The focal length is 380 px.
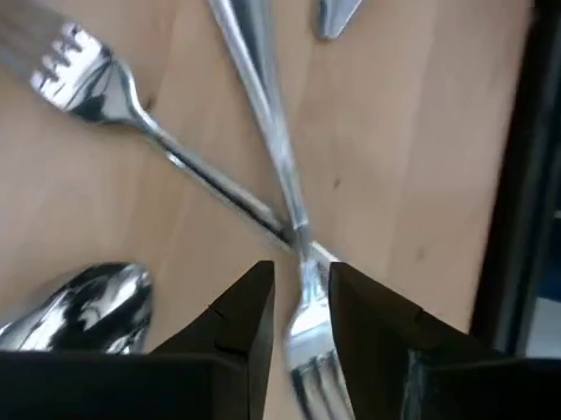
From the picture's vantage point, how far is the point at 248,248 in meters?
0.129

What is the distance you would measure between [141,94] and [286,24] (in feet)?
0.179

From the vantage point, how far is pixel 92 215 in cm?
11.2

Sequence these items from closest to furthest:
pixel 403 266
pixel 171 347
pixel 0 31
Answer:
pixel 171 347 → pixel 0 31 → pixel 403 266

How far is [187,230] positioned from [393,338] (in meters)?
0.077

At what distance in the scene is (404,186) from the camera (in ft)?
0.490

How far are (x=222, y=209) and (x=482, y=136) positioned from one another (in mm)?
111

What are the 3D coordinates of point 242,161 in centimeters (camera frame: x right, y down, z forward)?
(-1.3, -1.6, 12.7)

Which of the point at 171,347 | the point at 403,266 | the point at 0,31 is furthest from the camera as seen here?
the point at 403,266

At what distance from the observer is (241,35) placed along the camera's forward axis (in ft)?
0.405

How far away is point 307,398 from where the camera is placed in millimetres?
139

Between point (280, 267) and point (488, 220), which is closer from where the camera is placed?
point (280, 267)

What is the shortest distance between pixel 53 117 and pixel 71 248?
39 millimetres

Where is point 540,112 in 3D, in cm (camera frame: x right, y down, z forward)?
(10.8, -4.0, 16.6)

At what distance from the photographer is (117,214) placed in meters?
0.115

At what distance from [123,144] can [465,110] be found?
131 mm

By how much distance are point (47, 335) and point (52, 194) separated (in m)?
0.041

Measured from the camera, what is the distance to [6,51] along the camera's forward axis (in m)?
0.102

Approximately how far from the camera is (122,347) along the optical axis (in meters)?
0.112

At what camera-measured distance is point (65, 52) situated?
10.3 centimetres

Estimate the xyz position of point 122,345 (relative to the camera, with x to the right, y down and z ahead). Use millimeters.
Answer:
(-48, 41, 112)

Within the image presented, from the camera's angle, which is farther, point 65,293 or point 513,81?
point 513,81
